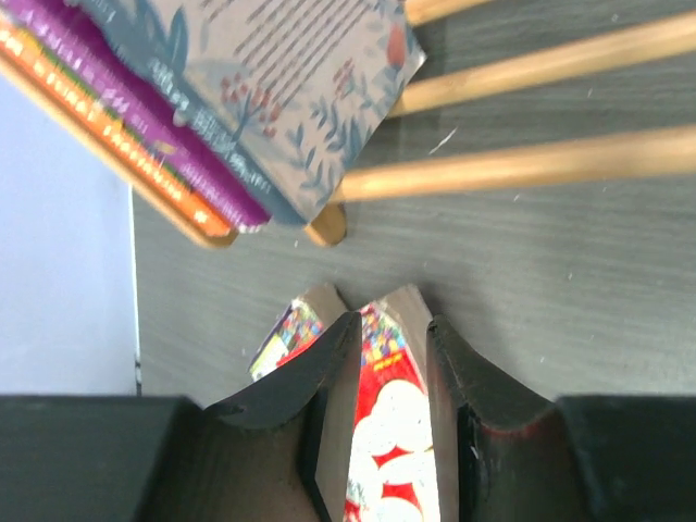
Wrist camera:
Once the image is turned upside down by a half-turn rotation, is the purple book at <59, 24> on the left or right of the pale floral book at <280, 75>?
right

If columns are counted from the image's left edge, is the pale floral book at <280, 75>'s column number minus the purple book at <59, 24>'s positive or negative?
positive

